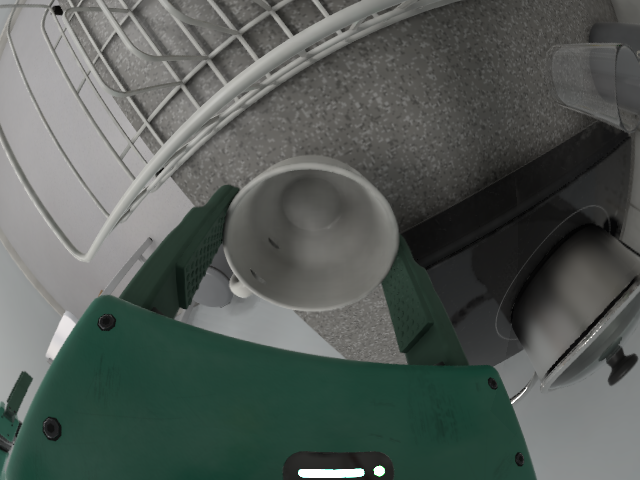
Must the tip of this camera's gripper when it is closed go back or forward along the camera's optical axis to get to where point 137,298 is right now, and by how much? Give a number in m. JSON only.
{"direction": "back", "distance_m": 0.091}

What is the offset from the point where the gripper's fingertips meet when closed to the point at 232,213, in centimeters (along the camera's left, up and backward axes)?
(3.5, 0.2, 3.5)

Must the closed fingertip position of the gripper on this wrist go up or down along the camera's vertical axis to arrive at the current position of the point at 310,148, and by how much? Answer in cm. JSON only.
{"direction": "up", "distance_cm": 6.4}

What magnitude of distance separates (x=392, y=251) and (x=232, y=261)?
0.08 meters

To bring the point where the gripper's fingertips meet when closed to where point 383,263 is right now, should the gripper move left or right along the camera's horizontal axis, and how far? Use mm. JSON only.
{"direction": "right", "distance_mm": 39}

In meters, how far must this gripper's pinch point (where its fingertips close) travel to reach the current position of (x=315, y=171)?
0.03

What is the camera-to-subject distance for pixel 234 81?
73mm

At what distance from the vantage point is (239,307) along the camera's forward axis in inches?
45.18

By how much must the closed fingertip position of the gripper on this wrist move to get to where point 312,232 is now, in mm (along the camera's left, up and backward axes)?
(1, -5, -33)

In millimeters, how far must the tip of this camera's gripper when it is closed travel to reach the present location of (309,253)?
35

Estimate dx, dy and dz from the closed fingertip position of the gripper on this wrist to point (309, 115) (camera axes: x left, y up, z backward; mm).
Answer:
(3, 88, -35)

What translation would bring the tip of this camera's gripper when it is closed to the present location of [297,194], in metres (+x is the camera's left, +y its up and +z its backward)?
(0.010, 0.020, -0.019)

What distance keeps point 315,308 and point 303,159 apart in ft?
0.28

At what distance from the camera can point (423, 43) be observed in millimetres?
145

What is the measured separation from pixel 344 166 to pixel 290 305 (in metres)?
0.08

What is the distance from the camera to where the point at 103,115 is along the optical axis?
88.3cm

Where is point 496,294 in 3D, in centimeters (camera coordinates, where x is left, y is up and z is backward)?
(-17.4, -5.4, -20.2)

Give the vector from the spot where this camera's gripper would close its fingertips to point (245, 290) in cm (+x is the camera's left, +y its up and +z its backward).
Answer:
(3.9, -4.0, 0.4)

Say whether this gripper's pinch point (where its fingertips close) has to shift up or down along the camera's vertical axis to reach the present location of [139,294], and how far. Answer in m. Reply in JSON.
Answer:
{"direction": "down", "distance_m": 0.025}

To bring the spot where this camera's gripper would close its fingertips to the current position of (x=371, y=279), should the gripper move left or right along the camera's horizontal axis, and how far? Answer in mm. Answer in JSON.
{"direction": "right", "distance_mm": 34}
